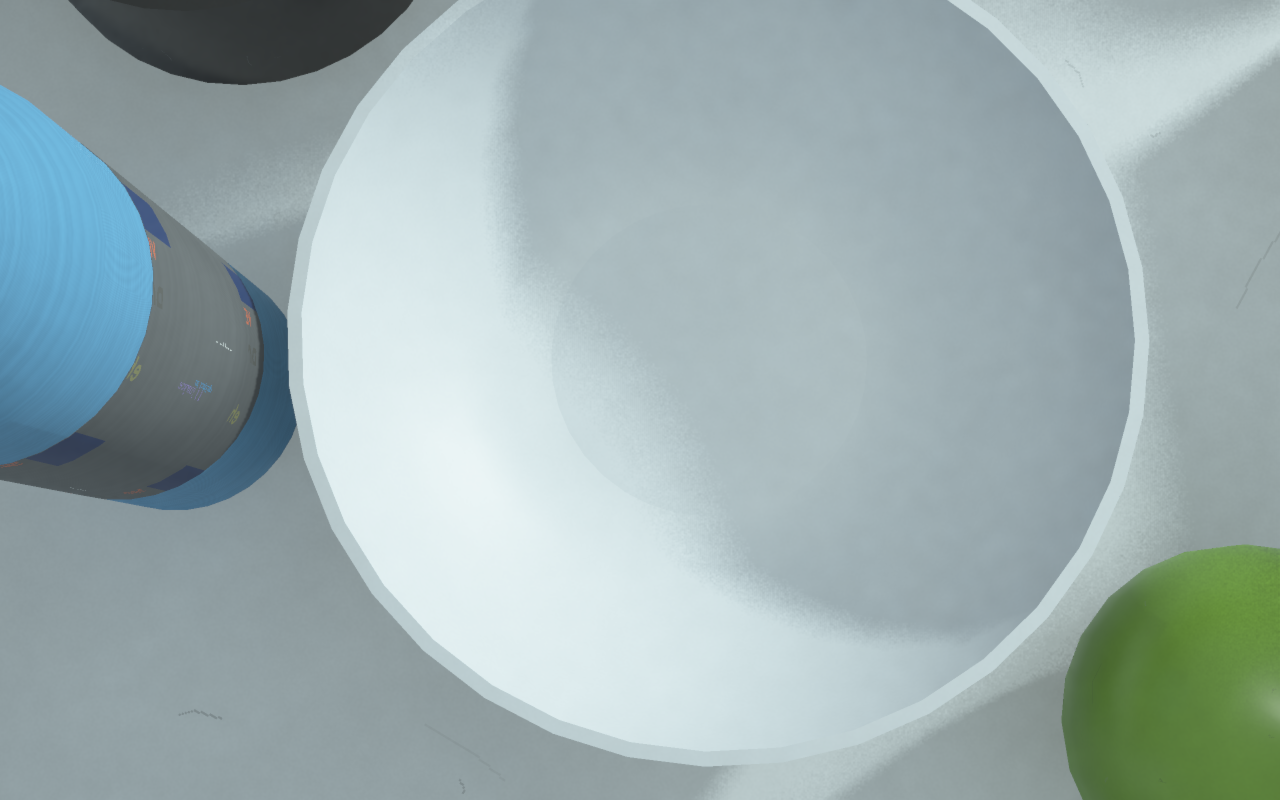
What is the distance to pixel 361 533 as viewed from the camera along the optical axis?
1.054 ft

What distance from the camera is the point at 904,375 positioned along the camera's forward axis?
36.5 cm

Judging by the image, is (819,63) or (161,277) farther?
(819,63)

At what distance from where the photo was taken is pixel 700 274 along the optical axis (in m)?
0.369

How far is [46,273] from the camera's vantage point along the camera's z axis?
0.727 feet

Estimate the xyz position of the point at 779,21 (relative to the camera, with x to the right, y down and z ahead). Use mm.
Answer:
(32, -87, 354)

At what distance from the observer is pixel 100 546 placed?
1.198ft

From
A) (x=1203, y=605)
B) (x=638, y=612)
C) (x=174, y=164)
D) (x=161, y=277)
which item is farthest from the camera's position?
(x=174, y=164)

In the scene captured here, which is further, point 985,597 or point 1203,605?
point 985,597

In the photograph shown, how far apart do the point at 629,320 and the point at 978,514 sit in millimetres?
93

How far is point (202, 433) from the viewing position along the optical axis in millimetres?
306

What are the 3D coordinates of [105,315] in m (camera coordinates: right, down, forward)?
(-0.082, -0.013, 0.236)

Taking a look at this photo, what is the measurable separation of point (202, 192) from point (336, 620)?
0.358 feet

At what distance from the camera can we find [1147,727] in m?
0.301

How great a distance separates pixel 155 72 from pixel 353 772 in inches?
6.95

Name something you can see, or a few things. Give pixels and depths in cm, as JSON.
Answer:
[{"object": "bowl", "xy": [718, 361], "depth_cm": 36.6}]

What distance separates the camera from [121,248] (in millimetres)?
241

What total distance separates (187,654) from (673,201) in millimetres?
157
